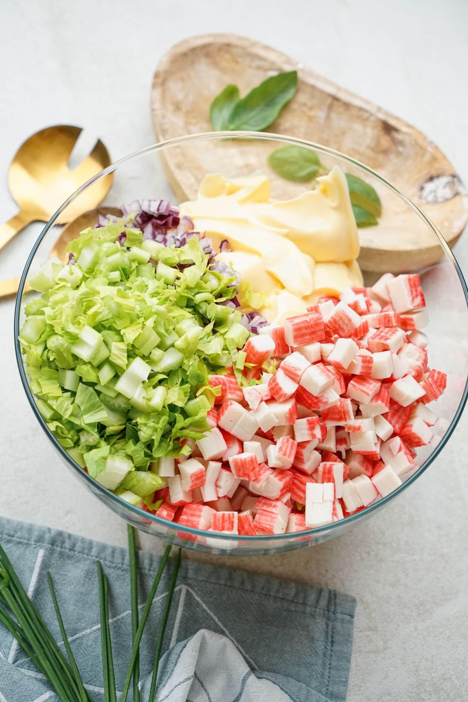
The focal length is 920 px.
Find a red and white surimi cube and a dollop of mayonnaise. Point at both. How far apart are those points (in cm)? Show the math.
Red and white surimi cube: pixel (210, 481), depth ≈ 43.4 cm
Dollop of mayonnaise: pixel (283, 237), depth ≈ 50.0 cm
Difference across the image ≈ 12.9 cm
Depth difference = 50.0 − 43.4 = 6.6 cm
Total distance = √(difference across the image² + depth difference²) = √(12.9² + 6.6²) = 14.5 cm
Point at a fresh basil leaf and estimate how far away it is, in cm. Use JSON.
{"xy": [264, 102], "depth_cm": 58.5}
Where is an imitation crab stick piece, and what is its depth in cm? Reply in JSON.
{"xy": [304, 329], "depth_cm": 44.5}
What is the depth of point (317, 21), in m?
0.661
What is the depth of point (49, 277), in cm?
45.4
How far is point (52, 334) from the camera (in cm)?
42.7
